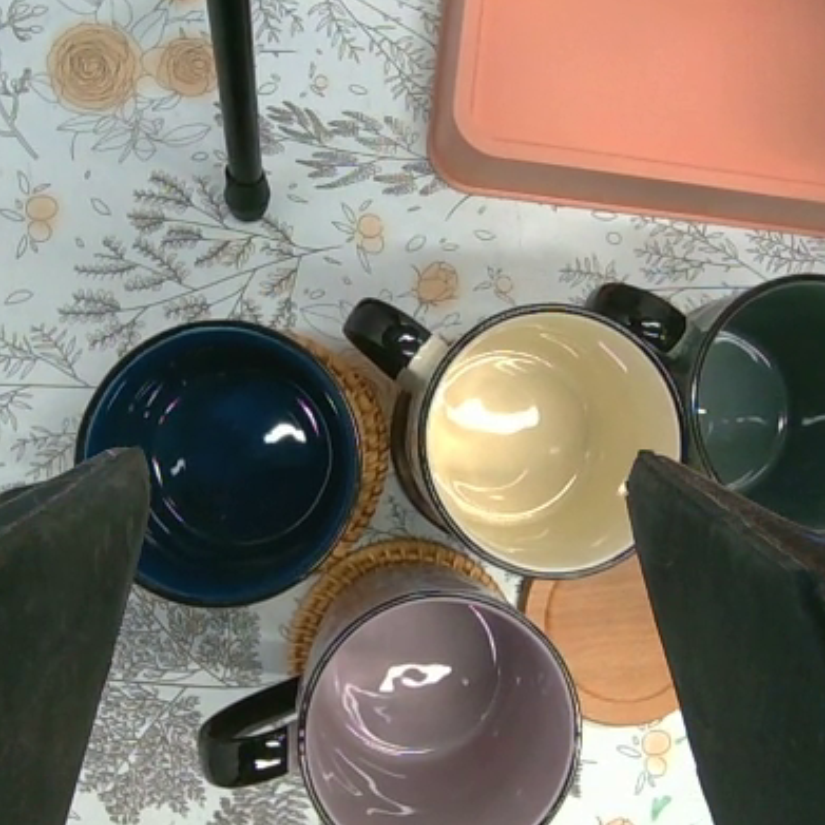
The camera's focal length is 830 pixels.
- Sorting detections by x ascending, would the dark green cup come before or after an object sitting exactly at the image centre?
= after
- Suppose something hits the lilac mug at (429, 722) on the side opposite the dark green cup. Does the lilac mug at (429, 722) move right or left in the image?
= right
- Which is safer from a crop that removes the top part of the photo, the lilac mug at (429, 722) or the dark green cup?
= the lilac mug
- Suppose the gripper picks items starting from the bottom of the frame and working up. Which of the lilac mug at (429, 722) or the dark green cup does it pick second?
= the dark green cup
